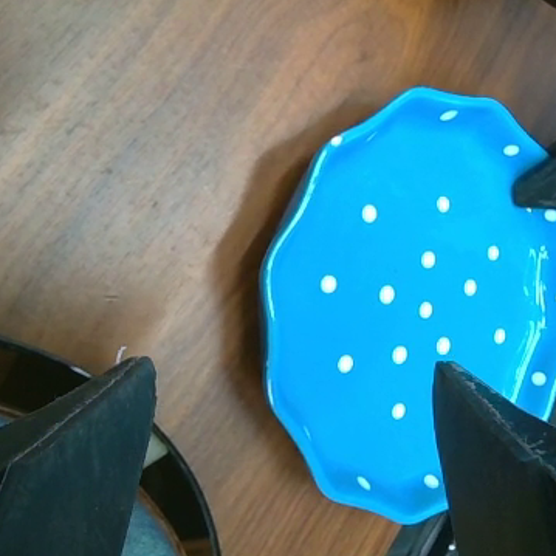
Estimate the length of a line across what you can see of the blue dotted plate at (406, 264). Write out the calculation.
Real size ≈ 19.2 cm
Edge pixels: (350, 504), (489, 99)
Apparent size = sqrt((489 - 350)^2 + (504 - 99)^2) = 428 px
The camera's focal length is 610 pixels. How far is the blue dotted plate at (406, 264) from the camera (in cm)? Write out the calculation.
Distance from the camera = focal length * real size / apparent size = 610 * 19.2 / 428 = 27.4 cm
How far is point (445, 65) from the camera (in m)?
0.303
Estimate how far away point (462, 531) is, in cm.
11.8
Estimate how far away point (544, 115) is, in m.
0.350
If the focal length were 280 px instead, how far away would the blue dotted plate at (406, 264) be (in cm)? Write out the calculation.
Distance from the camera = focal length * real size / apparent size = 280 * 19.2 / 428 = 12.6 cm
